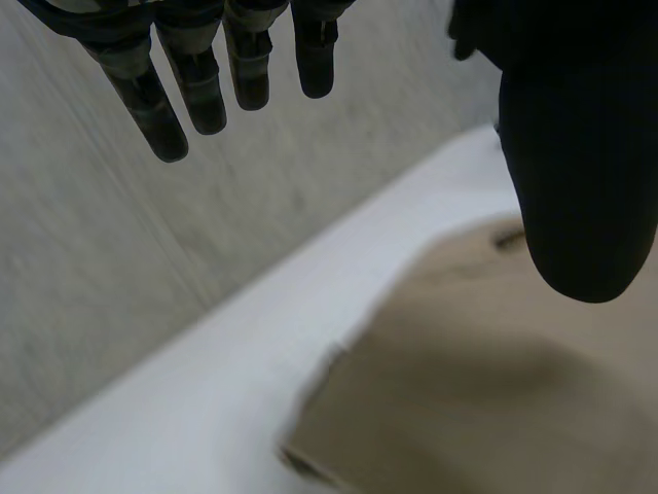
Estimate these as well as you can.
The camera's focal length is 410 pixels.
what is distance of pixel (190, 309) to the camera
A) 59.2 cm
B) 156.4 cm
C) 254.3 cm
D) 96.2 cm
A)
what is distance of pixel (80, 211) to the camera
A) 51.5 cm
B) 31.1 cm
A)
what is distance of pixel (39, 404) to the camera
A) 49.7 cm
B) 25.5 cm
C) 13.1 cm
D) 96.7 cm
A)
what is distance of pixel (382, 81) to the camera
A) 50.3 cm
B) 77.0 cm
B)
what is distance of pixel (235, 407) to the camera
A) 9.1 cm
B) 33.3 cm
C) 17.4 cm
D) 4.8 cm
B)
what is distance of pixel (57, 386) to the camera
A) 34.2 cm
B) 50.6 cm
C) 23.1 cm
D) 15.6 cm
B)
